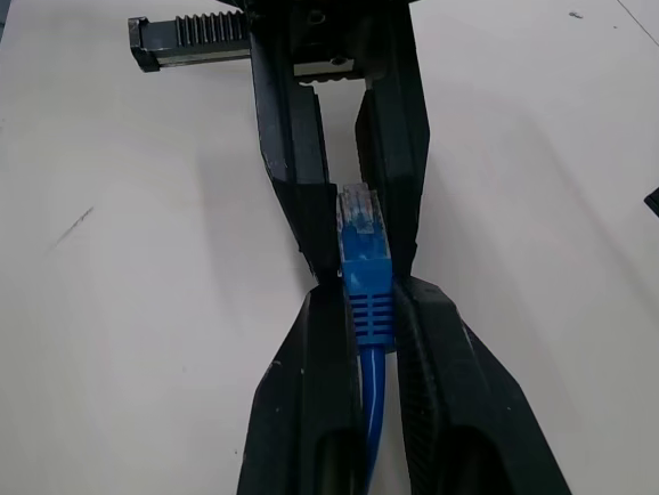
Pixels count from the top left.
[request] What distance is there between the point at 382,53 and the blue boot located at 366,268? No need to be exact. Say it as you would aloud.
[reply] Six centimetres
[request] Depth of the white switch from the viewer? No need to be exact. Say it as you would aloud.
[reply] No white switch visible
